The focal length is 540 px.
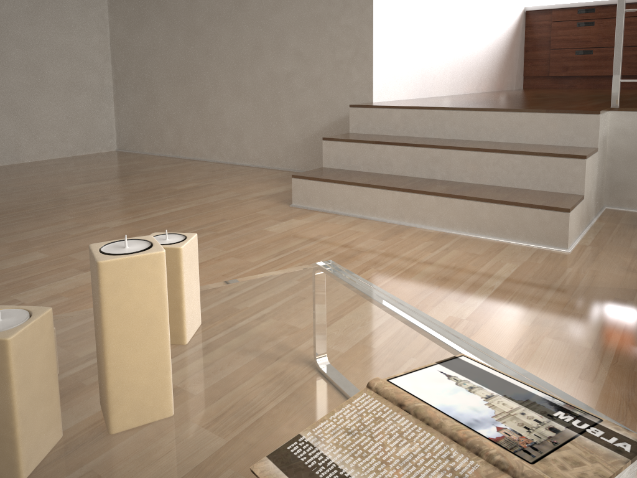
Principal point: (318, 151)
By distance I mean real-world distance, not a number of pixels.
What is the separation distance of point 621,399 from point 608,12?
477 centimetres

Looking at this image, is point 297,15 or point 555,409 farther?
point 297,15

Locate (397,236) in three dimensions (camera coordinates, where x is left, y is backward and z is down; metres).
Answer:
(-0.30, -2.06, 0.32)

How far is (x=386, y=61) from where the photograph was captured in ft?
10.5

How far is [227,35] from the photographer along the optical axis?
3.70 metres

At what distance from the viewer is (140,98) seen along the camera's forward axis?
171 inches

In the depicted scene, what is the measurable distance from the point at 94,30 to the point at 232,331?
13.6 feet

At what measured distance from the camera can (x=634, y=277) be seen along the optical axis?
1620mm

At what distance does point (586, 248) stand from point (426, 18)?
6.87 feet

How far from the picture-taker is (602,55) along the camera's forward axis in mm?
5027

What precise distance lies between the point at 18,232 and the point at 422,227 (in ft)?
5.30

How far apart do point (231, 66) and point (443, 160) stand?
188 cm

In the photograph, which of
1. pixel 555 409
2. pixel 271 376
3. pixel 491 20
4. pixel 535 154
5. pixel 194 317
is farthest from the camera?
pixel 491 20

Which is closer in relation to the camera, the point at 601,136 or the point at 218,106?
the point at 601,136

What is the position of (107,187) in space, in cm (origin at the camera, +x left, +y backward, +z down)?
(119, -307, 20)

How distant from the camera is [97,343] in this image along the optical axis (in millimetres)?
568

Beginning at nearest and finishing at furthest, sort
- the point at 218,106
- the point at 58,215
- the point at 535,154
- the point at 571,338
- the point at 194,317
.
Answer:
the point at 194,317, the point at 571,338, the point at 535,154, the point at 58,215, the point at 218,106

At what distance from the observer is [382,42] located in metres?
3.14

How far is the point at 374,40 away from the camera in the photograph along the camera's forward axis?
3066mm

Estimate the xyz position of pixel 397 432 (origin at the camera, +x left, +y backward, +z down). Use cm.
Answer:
(-7, -47, 24)

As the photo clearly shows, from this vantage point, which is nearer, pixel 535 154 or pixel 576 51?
pixel 535 154

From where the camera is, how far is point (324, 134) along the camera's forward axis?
333 cm

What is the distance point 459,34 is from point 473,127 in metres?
1.75
